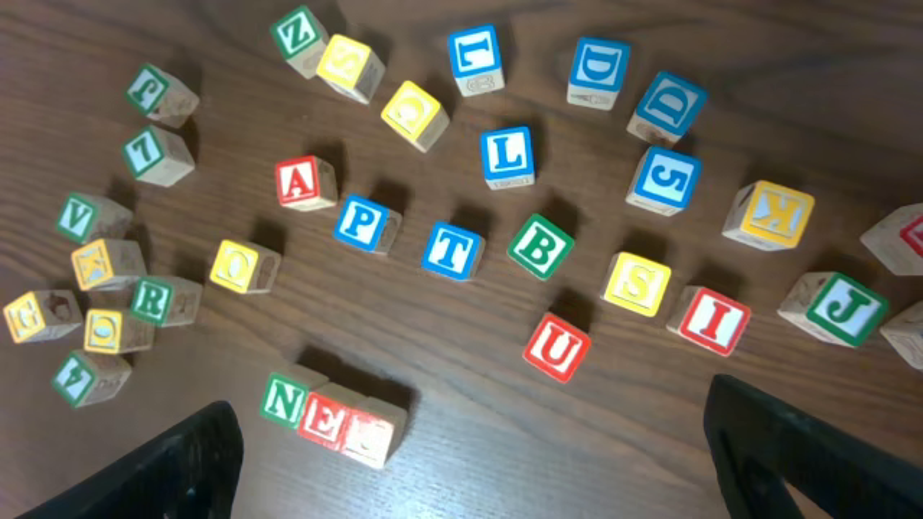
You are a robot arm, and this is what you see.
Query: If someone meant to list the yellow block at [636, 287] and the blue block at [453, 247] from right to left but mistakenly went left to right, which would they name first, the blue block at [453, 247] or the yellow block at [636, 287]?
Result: the blue block
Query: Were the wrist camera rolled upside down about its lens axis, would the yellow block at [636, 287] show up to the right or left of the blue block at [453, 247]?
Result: left
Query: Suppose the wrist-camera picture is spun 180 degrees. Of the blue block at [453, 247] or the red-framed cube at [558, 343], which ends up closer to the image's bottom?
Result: the blue block
